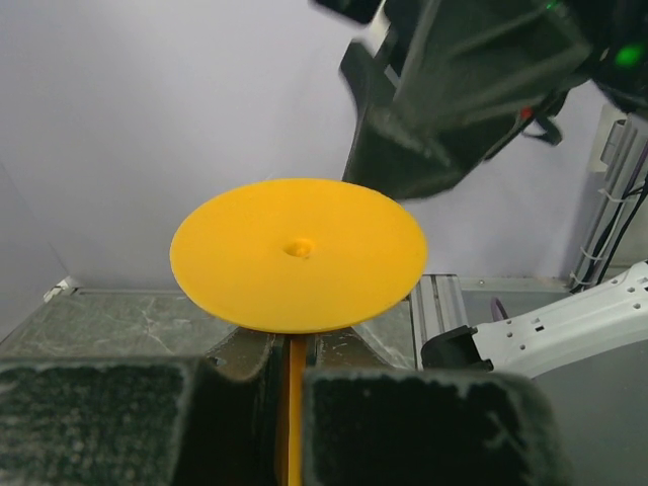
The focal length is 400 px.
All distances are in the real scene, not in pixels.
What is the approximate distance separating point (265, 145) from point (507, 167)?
379mm

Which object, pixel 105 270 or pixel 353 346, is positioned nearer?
pixel 353 346

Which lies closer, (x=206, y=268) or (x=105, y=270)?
(x=206, y=268)

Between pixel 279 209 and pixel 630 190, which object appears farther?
pixel 630 190

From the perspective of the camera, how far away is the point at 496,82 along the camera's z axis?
0.457ft

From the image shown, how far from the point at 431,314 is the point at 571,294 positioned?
25.2cm

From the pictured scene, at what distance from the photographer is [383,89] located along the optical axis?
0.203 metres

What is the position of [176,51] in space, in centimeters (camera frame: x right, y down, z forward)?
(-20.6, -27.5, 55.5)

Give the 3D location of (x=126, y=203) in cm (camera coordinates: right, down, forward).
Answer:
(-35.7, -7.7, 71.4)

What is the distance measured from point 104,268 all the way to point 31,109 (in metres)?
0.326

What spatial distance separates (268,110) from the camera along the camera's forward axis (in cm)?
59.3

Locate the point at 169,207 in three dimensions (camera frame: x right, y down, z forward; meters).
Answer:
(-0.275, -0.069, 0.709)

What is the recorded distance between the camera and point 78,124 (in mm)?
633

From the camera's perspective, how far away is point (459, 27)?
0.142m

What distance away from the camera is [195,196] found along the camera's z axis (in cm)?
69.2

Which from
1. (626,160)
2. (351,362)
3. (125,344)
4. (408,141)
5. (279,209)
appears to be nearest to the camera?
(351,362)

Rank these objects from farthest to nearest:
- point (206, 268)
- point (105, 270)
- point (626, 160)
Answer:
point (105, 270) → point (626, 160) → point (206, 268)

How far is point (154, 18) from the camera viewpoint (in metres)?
0.534

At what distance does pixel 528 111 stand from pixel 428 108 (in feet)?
0.259

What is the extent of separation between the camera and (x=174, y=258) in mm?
108

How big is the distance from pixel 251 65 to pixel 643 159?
56.2 centimetres

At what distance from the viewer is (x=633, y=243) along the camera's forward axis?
0.649 m

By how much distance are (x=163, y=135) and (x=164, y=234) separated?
0.199 m
